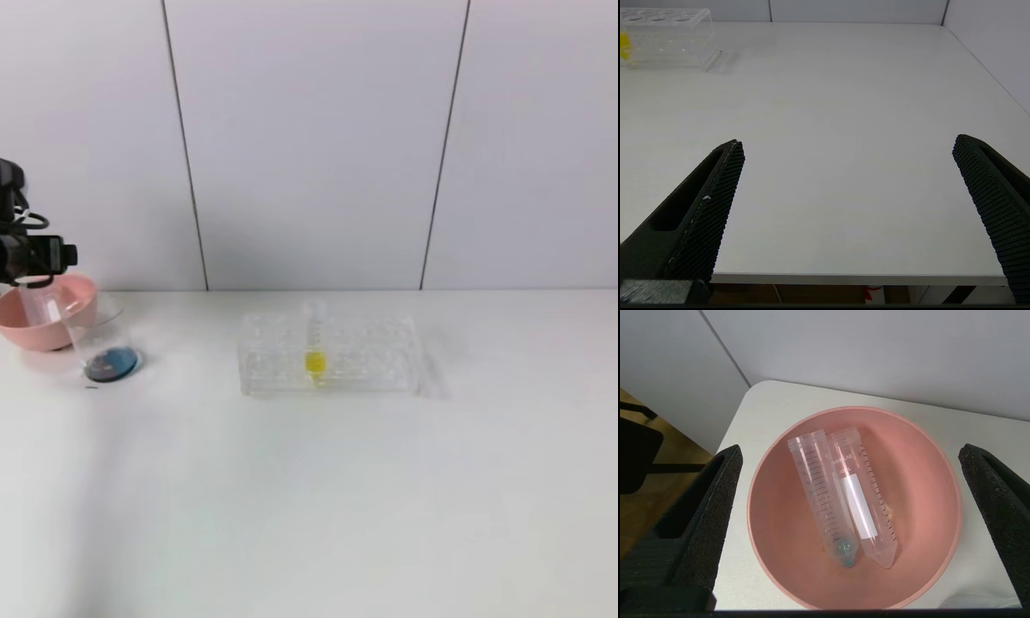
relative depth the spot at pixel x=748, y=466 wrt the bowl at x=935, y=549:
13 cm.
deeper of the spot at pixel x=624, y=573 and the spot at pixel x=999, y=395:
The spot at pixel x=999, y=395.
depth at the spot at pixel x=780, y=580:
19 cm.
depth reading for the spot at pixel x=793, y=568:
21 cm.
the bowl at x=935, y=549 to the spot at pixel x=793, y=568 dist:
11 cm.
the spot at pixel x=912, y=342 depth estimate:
23 cm.
